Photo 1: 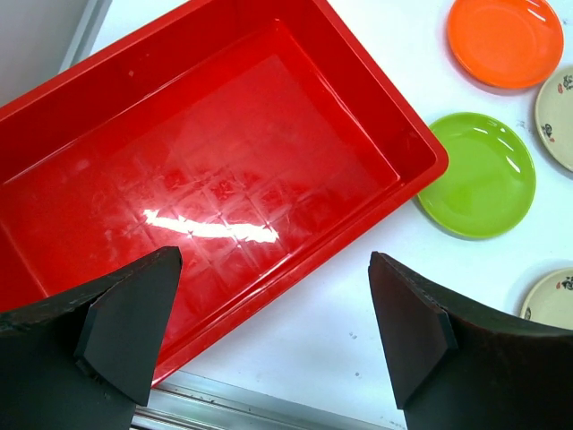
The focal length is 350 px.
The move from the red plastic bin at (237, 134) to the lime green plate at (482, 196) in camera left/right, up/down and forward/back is 29 cm right, 7 cm down and 1 cm forward.
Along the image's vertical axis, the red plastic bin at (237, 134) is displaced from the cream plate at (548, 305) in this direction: up.
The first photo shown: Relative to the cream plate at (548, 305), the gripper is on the left.
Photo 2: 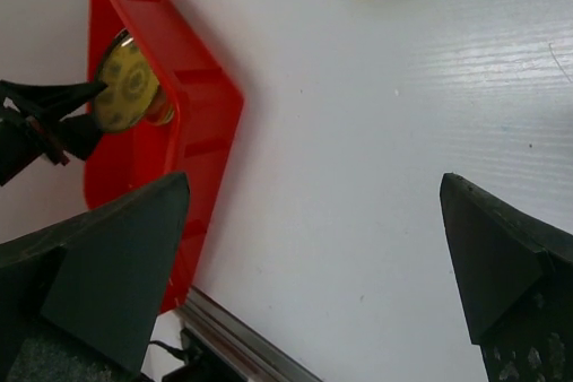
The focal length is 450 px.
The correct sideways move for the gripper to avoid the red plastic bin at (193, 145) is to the right.
